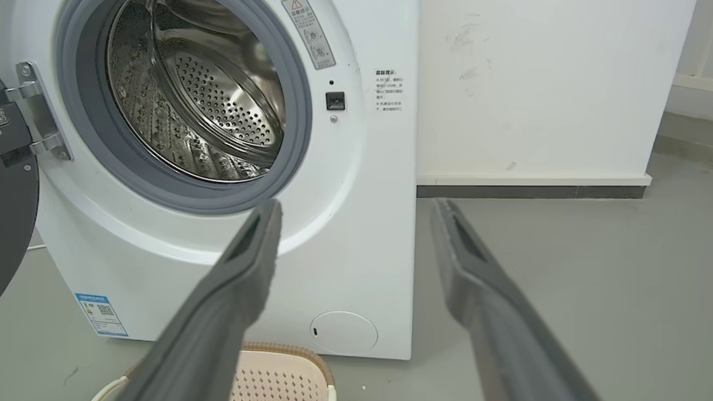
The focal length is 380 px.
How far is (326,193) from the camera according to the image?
52.6 cm

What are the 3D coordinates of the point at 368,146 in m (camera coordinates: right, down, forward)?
(0.014, -0.068, 0.464)

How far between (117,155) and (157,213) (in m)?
0.103

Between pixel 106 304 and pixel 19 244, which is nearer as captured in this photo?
pixel 19 244

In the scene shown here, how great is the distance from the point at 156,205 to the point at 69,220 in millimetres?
152

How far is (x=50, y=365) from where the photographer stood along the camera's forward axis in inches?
28.93

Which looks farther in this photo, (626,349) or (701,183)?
(701,183)

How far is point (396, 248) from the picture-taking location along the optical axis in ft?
1.782

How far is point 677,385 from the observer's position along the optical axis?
632mm

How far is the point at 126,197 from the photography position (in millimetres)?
573

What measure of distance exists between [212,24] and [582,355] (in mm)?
954

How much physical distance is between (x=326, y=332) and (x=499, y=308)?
61.9 cm

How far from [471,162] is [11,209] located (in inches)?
39.66

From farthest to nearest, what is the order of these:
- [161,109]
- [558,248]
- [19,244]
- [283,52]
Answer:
[558,248] → [161,109] → [19,244] → [283,52]

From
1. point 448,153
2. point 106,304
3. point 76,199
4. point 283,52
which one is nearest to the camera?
point 283,52

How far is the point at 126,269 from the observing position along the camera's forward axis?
0.629 m

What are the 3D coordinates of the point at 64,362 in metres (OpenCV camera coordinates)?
(-0.579, 0.322, 0.736)

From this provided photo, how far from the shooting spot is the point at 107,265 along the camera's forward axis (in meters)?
0.631

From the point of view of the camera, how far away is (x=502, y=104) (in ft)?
3.316

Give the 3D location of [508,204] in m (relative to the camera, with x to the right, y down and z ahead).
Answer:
(0.444, 0.010, 1.126)

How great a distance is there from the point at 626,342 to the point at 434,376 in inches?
14.42

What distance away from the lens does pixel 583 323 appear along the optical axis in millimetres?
754

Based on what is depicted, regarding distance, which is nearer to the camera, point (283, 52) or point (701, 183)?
point (283, 52)
